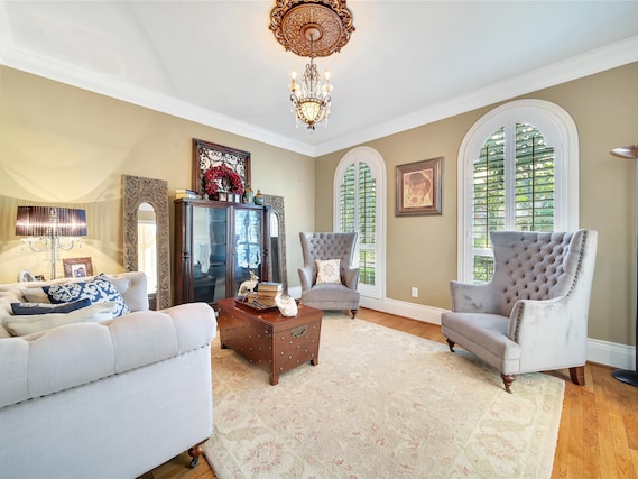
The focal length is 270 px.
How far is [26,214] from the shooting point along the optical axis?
2154 millimetres

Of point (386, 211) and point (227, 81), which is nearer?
point (227, 81)

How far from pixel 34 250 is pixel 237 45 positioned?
8.91 feet

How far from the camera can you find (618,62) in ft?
7.75

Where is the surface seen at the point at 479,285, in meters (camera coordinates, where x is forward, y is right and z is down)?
(2.65, 1.60, 0.46)

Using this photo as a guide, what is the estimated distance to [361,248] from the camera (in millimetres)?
4387

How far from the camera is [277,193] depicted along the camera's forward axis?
464 centimetres

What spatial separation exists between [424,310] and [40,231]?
4.09 metres

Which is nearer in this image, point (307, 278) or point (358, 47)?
point (358, 47)

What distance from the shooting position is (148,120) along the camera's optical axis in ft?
10.8

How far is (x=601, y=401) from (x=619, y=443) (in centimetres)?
49

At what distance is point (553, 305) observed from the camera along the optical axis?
200 centimetres

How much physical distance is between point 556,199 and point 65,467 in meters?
3.91

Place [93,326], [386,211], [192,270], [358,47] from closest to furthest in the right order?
[93,326], [358,47], [192,270], [386,211]

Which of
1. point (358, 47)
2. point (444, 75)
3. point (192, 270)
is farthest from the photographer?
point (192, 270)

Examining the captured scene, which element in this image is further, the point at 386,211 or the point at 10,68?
the point at 386,211

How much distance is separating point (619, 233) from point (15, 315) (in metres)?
4.28

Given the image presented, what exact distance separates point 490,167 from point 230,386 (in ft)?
11.4

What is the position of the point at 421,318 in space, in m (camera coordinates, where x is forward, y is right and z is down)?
(3.65, 1.40, 1.07)

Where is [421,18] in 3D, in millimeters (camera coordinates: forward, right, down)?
(2083, 800, -1729)

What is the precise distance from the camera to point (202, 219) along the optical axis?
348cm

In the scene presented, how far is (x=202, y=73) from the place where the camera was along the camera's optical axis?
2.84 metres

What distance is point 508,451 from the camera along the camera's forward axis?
1449 mm
